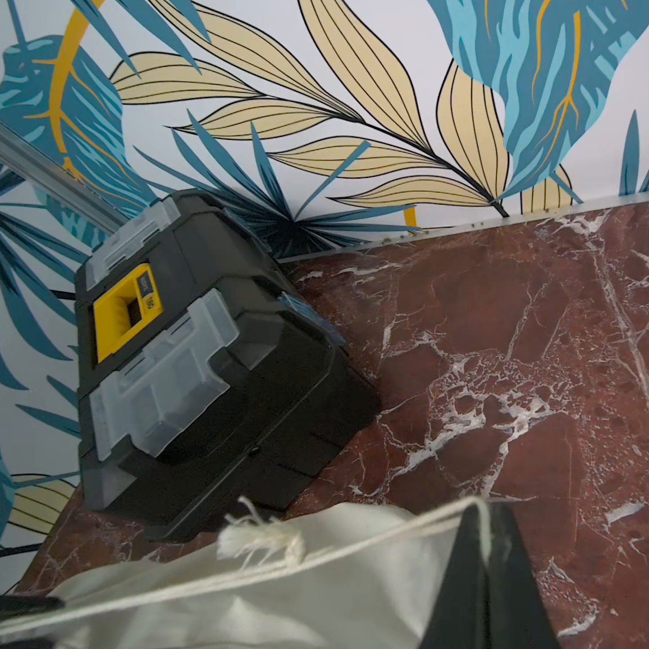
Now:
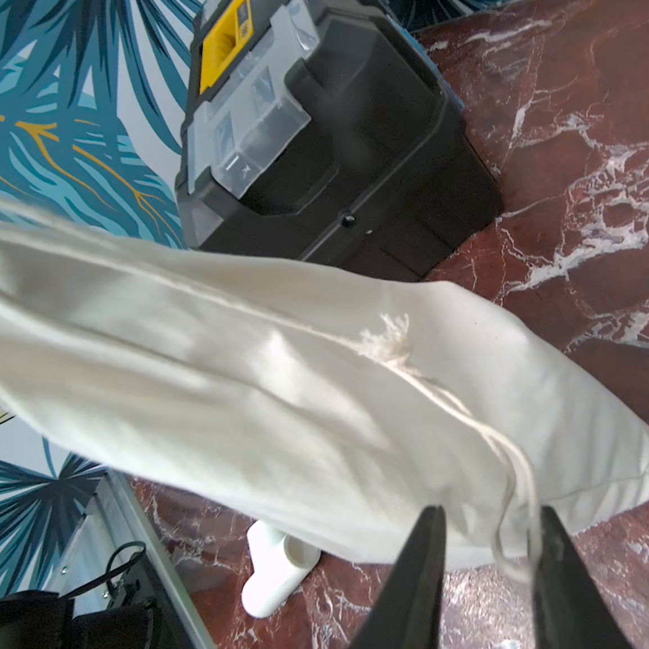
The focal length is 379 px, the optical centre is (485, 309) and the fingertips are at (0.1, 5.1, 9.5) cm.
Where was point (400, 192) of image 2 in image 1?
[298, 420]
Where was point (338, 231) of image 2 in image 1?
[244, 461]
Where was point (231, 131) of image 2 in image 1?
[153, 403]
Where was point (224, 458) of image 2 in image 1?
out of view
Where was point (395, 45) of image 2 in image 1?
[296, 325]
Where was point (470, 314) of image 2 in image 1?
[363, 522]
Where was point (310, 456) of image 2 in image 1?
out of view
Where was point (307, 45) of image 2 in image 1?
[227, 336]
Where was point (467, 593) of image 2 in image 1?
out of view
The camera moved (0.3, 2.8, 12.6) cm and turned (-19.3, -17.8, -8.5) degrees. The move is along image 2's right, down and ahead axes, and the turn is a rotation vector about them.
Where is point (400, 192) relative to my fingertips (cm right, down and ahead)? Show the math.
Match in image 1: (298, 420)
Lens distortion: small, but non-square pixels can throw off triangulation
Estimated depth ≈ 27.5 cm
Right of the camera ≈ -6.2 cm
Down from the camera ≈ -7.9 cm
Offset = (right, down, depth) - fingertips = (-6.2, -7.9, 27.5) - (0.1, 5.1, 9.5) = (-6.3, -13.0, 18.0) cm
Would closing now pinch that exact spot? no
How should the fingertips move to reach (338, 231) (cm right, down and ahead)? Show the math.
Match in image 1: (244, 461)
Lens distortion: small, but non-square pixels can throw off triangulation
Estimated depth ≈ 27.7 cm
Right of the camera ≈ -10.7 cm
Down from the camera ≈ -5.3 cm
Offset = (right, down, depth) - fingertips = (-10.7, -5.3, 27.7) - (0.1, 5.1, 9.5) = (-10.8, -10.4, 18.2) cm
Would closing now pinch that exact spot? no
